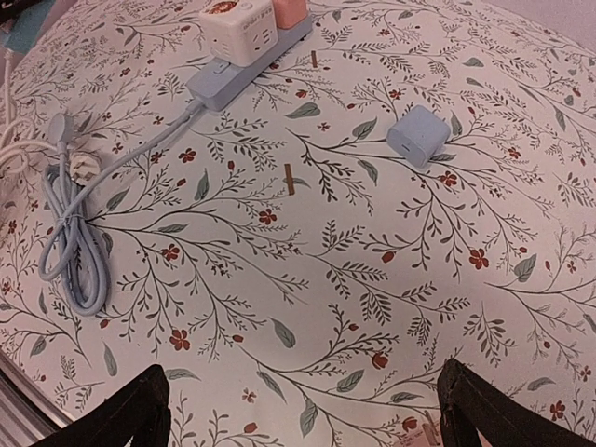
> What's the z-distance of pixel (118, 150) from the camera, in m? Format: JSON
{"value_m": 0.301}
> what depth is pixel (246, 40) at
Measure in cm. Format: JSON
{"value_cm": 26.1}
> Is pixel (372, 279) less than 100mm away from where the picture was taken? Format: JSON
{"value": false}
